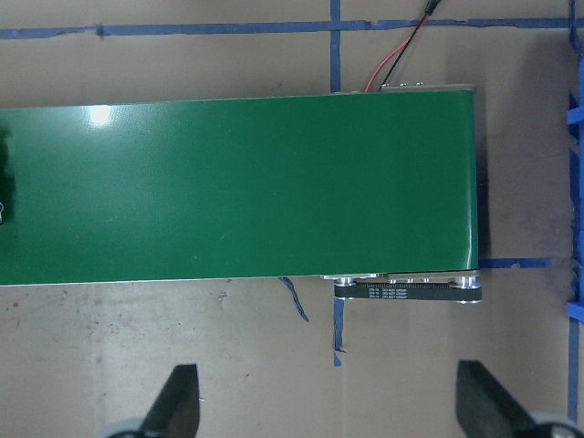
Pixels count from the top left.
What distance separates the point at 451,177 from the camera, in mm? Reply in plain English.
The point at 451,177 has a depth from the camera of 355 millimetres.
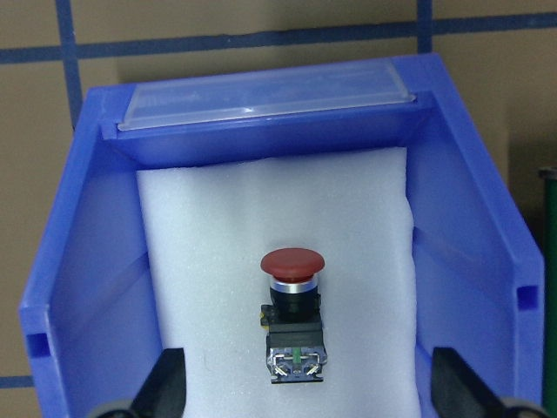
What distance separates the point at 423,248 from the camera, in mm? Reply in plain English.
The point at 423,248 has a depth from the camera of 245 millimetres.
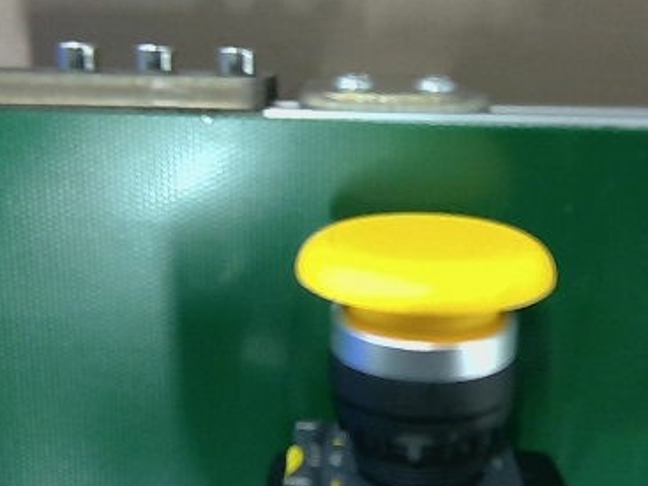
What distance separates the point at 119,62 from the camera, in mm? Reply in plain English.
The point at 119,62 has a depth from the camera of 209 millimetres.
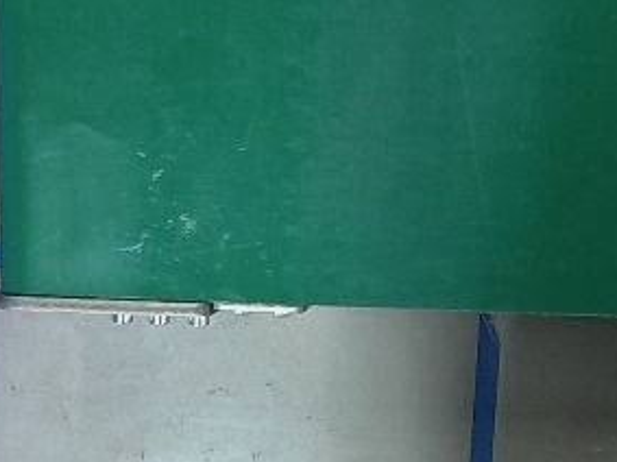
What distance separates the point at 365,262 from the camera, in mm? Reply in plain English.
The point at 365,262 has a depth from the camera of 371 millimetres.
